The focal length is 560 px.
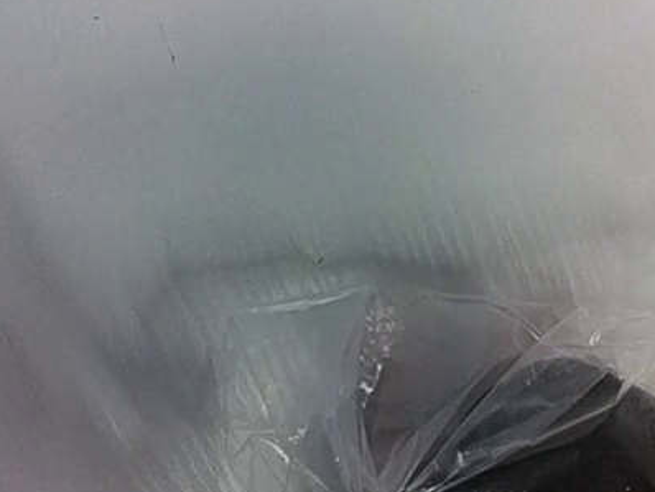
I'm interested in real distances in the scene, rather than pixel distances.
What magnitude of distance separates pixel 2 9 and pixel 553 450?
0.572 feet

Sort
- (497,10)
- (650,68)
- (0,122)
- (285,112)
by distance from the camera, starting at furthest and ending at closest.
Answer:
(650,68) > (497,10) > (285,112) > (0,122)

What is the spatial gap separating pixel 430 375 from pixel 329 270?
0.044 meters

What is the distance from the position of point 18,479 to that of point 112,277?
56 mm

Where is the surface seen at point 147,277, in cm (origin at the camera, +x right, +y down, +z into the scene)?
(-4.2, 0.7, 12.6)

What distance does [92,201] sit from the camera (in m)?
0.120

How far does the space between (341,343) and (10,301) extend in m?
0.083

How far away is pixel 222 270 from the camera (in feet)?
0.436

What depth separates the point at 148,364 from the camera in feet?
0.415

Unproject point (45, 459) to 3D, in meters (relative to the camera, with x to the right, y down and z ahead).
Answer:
(-0.068, 0.051, 0.117)

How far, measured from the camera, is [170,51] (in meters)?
0.125

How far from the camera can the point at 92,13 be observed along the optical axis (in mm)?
118

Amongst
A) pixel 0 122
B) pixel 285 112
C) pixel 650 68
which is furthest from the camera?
pixel 650 68

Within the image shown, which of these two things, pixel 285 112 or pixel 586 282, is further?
pixel 586 282

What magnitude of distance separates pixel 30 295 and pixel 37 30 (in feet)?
0.200

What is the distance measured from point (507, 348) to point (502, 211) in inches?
1.68

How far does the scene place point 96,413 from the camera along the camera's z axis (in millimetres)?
122

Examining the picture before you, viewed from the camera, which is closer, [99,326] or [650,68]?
[99,326]

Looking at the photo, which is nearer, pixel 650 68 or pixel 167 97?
pixel 167 97

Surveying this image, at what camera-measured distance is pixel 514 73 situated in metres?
0.165

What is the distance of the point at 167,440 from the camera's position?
0.128 metres

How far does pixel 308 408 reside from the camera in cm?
14.2

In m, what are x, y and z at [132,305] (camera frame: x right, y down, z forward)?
(-0.045, 0.014, 0.125)
